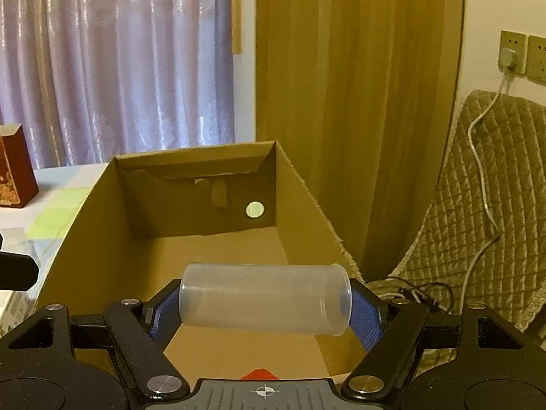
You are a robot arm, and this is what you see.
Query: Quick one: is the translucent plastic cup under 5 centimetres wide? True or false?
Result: True.
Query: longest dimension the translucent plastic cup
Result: 6.4 centimetres.
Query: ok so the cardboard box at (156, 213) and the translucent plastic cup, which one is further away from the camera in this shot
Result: The cardboard box.
